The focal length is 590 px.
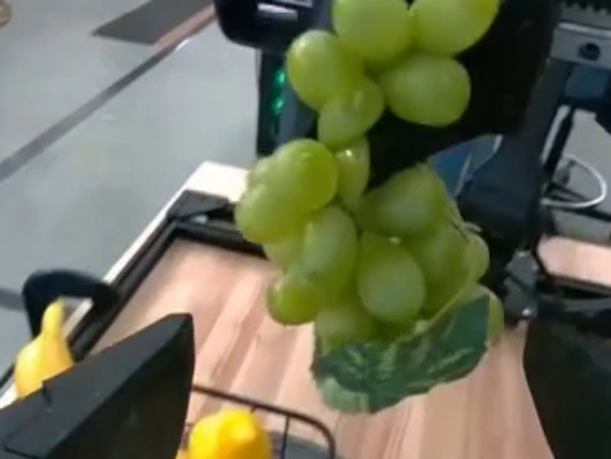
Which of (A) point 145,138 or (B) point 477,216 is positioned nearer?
(B) point 477,216

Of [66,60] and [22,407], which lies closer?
[22,407]

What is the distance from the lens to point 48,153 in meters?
2.479

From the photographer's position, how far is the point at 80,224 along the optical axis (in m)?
2.102

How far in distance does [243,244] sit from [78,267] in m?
1.394

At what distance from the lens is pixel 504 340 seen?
0.616 m

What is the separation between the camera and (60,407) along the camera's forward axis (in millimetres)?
70

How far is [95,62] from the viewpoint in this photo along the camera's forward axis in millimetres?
3290

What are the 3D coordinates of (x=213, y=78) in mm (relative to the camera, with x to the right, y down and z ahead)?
(-500, -817, 3231)

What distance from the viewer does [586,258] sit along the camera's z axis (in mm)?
741

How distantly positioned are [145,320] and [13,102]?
264.4 cm

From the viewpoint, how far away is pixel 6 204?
7.094 ft

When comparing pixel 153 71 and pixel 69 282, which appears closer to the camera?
pixel 69 282

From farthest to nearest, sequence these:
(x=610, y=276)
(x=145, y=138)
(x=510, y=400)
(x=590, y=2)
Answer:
(x=145, y=138) → (x=610, y=276) → (x=510, y=400) → (x=590, y=2)

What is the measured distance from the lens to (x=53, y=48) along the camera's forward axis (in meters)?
3.408

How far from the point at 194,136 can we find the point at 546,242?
2126 millimetres

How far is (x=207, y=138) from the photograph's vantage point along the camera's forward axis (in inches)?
105.18

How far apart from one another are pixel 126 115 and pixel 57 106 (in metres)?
0.335

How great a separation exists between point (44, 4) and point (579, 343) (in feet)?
14.996

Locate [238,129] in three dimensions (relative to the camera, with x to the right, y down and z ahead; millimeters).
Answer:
(-310, -463, 2761)

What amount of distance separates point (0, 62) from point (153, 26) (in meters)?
0.954

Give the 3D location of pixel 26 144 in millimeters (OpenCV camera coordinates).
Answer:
(-1183, -361, 2522)

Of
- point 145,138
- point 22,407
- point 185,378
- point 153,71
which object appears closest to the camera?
point 22,407
